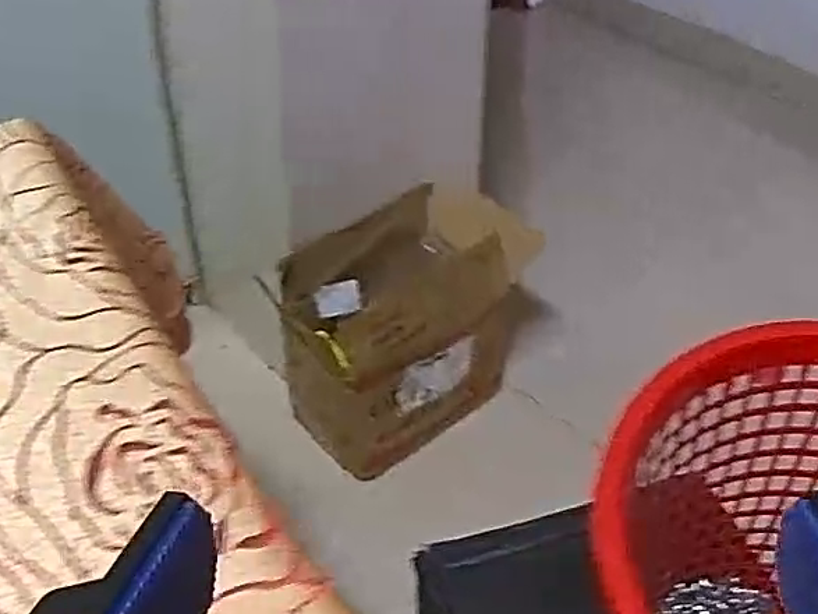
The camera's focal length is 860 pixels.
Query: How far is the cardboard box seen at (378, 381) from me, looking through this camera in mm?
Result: 1001
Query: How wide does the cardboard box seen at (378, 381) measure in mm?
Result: 370
